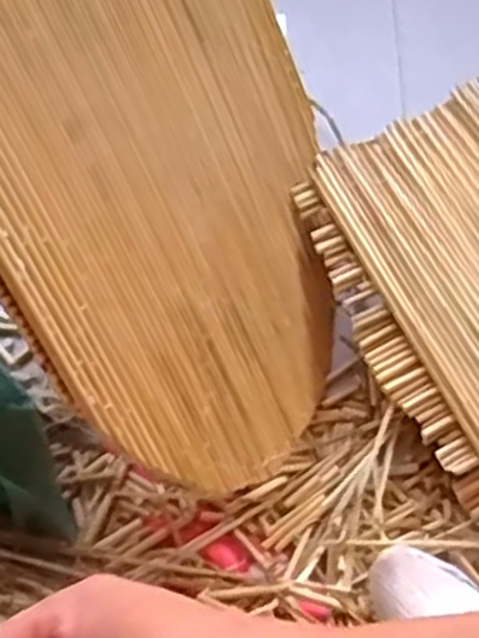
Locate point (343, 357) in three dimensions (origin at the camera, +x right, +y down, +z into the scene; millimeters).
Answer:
(111, 41, 956)

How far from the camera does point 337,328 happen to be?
968 mm

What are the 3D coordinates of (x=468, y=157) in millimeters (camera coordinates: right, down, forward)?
(251, -177, 968)

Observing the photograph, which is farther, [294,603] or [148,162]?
[294,603]

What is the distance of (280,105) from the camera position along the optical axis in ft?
3.100

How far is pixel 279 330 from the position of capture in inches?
33.55

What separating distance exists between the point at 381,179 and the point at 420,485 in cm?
32.0

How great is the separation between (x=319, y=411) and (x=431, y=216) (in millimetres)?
235

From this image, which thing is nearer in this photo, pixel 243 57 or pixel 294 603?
pixel 294 603

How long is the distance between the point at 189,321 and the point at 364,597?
309 mm

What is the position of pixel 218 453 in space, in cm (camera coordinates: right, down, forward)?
(-1.6, 10.5, 70.9)

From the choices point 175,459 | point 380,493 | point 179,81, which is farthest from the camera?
point 380,493

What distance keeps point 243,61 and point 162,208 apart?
25.8 cm

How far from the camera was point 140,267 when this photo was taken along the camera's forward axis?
658mm

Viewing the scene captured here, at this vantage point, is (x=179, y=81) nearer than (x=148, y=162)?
No

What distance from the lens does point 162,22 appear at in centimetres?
75.7

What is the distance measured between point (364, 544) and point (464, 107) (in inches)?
19.60

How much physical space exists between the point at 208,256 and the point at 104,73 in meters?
0.170

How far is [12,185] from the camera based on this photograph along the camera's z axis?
1.809ft

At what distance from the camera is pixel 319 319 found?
94.2 cm

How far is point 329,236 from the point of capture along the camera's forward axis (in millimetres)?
924

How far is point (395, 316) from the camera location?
0.887 meters

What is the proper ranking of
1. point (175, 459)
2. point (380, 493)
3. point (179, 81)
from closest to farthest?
point (175, 459) → point (179, 81) → point (380, 493)
